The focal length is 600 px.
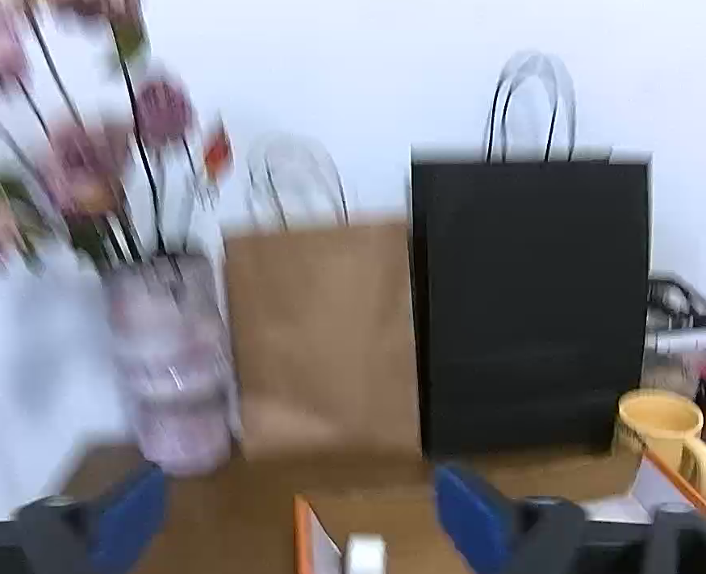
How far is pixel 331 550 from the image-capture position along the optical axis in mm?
470

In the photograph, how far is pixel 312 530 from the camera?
1.462 feet

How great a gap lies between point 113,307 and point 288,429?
24.1 cm

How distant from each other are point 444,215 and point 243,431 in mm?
339

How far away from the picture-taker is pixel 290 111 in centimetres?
65.7

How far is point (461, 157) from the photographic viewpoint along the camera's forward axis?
1.918 feet

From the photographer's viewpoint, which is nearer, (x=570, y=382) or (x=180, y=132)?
(x=180, y=132)

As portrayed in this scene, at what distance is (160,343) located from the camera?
23.26 inches

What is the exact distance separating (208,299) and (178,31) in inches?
12.21

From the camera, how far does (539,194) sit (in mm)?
588

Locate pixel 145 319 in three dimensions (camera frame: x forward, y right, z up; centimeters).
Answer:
(58.3, -20.9, -3.1)

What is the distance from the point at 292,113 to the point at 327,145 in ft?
0.178

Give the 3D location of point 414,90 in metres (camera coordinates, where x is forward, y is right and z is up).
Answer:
(0.657, 0.071, 0.222)

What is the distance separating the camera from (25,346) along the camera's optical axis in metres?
0.716

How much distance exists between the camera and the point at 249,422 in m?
0.685

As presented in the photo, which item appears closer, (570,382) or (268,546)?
(268,546)

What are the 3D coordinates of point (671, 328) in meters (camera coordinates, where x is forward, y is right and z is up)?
(0.633, 0.373, -0.043)

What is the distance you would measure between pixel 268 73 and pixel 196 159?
12.9cm

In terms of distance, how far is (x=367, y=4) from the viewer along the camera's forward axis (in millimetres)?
628

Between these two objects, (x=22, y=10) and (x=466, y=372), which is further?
(x=466, y=372)

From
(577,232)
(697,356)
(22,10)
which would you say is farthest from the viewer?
(697,356)

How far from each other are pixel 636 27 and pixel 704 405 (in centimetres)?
49.4

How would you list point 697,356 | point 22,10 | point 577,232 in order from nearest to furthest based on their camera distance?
point 22,10
point 577,232
point 697,356
